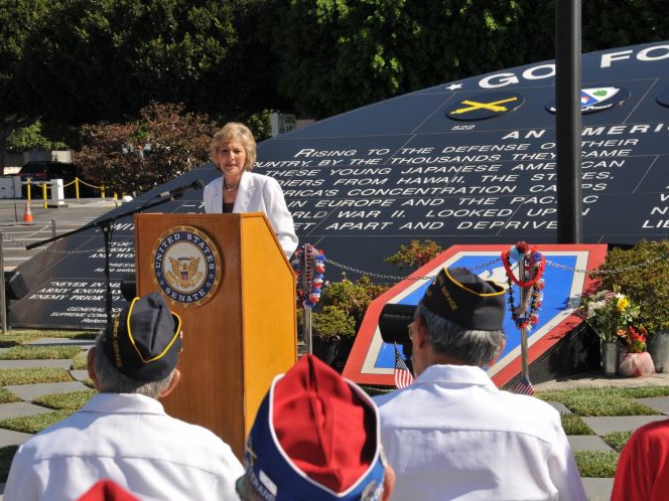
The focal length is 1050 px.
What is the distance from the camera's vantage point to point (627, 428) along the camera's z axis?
6247 mm

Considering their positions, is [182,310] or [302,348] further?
[302,348]

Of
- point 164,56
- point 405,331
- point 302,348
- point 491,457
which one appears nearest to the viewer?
point 491,457

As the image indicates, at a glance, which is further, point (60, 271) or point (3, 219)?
point (3, 219)

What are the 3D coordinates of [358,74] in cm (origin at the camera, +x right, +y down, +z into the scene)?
(64, -472, 2824)

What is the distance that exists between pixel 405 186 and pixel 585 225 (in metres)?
2.38

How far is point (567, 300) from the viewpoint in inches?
321

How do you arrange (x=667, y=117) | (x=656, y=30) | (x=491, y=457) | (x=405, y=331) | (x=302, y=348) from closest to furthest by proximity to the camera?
1. (x=491, y=457)
2. (x=405, y=331)
3. (x=302, y=348)
4. (x=667, y=117)
5. (x=656, y=30)

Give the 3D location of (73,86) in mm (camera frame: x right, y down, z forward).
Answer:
(-9168, -5777, 37020)

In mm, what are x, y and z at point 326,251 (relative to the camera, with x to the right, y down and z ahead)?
(-78, 5, 10893)

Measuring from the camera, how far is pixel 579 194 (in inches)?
341

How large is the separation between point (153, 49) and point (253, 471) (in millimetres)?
34132

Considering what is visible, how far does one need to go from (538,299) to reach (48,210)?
2702cm

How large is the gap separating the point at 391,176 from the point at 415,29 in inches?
627

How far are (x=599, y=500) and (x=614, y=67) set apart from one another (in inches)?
379

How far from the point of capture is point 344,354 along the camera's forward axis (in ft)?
27.8

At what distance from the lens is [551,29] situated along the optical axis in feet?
86.0

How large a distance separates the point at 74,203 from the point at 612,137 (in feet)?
89.4

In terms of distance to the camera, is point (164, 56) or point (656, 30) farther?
point (164, 56)

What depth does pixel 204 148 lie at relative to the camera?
21.7m

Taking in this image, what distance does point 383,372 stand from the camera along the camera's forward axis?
7.74 meters

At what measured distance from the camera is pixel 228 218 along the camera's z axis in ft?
15.8

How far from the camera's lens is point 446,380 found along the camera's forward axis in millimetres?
2633
